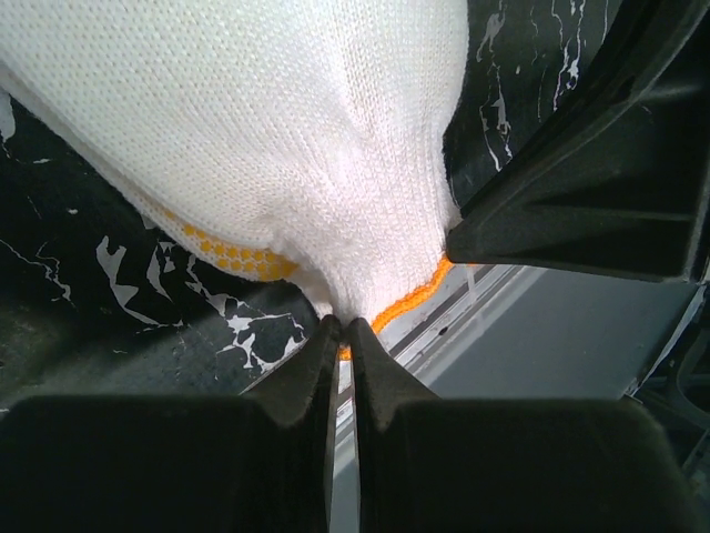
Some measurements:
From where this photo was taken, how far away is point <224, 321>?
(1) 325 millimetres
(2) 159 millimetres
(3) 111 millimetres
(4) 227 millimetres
2
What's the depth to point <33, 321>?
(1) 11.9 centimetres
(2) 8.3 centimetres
1
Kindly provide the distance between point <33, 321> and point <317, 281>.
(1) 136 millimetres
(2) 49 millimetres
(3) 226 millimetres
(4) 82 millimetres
4
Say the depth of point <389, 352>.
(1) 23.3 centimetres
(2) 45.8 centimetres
1
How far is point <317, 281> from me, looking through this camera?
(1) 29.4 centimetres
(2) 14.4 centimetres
2
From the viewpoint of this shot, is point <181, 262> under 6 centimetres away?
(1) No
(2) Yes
1
